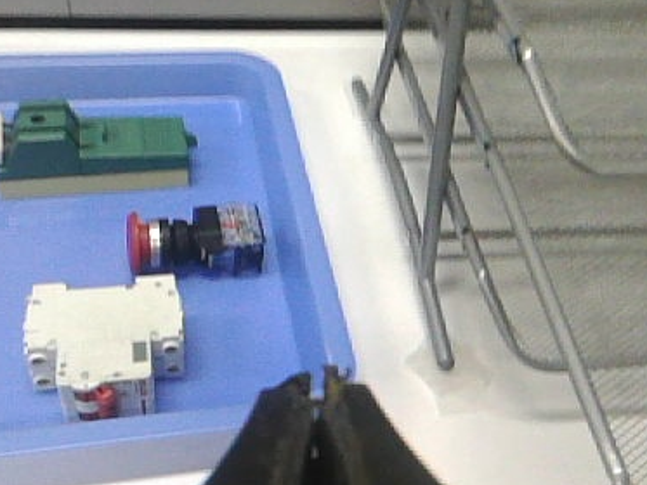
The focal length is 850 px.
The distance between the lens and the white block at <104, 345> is 0.409 meters.
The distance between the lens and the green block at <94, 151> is 0.517 meters.
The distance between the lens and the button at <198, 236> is 0.478 meters.
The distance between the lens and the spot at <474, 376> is 0.469 meters.
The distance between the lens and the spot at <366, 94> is 0.634 meters.
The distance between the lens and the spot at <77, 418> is 0.410 meters.
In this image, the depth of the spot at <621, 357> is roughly 0.431 meters.
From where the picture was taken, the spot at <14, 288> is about 0.475 meters away.
